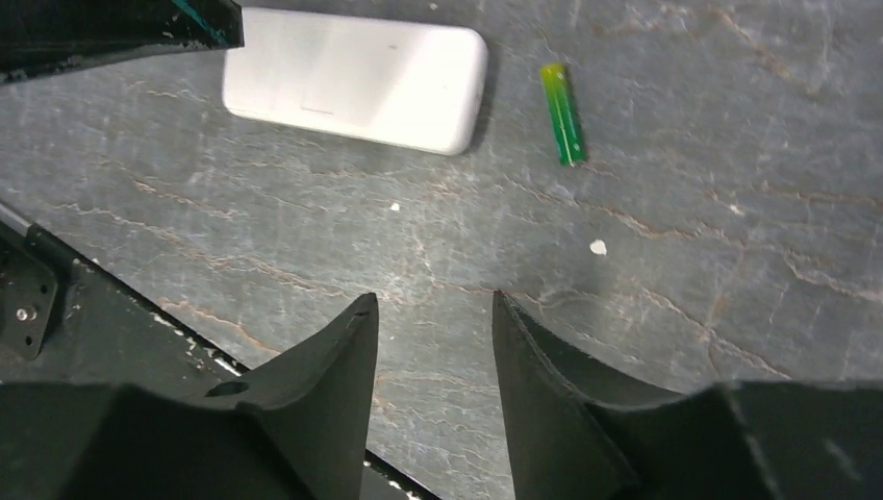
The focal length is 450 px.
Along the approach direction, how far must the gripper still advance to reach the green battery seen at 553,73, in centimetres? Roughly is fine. around 10 centimetres
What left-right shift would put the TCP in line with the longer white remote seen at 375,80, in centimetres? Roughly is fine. left 3 centimetres
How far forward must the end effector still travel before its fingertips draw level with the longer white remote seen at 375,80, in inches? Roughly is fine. around 4 inches
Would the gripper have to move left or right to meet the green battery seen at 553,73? right
